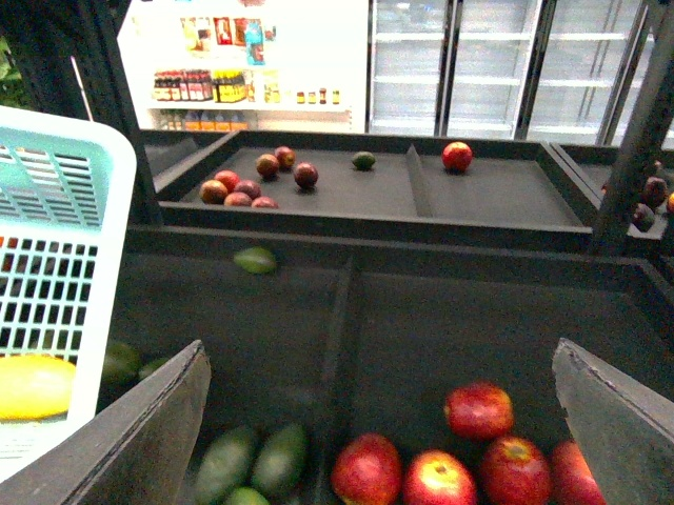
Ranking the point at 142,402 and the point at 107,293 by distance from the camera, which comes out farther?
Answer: point at 107,293
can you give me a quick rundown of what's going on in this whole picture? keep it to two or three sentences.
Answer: it looks like a grocery store produce area, with dark bins holding scattered red and green produce and a pale plastic basket at the left. behind the bins there are shelves with bottles on one side and mostly empty shelving on the other. two gripper fingers poke in from the lower left and right.
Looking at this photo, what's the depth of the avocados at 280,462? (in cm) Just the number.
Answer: 49.2
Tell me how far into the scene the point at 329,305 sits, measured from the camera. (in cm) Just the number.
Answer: 82.6
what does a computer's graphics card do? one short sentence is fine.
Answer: it handles the calculations needed to draw images and video on the screen.
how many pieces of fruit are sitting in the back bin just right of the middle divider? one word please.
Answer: one
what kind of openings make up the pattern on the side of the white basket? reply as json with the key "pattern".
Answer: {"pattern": "rows of small elongated slots"}
